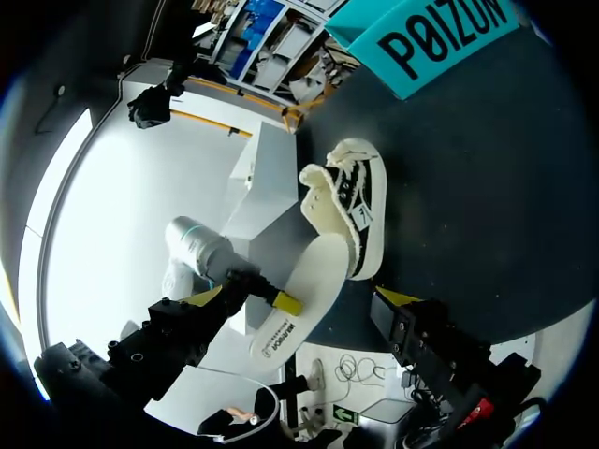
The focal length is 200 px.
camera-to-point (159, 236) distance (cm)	132
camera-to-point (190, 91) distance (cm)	159
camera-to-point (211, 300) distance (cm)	9
